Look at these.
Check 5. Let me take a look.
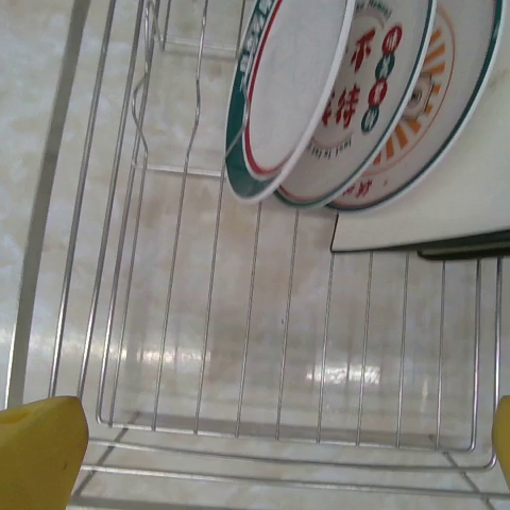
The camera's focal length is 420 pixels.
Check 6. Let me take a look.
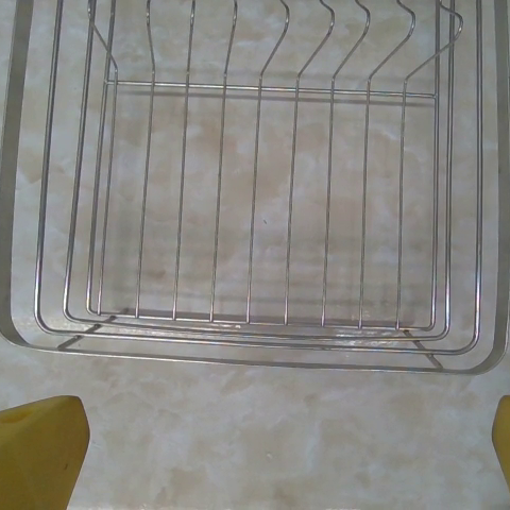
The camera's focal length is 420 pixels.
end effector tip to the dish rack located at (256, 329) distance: 26.7 cm.
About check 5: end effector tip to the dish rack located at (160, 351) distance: 25.7 cm.
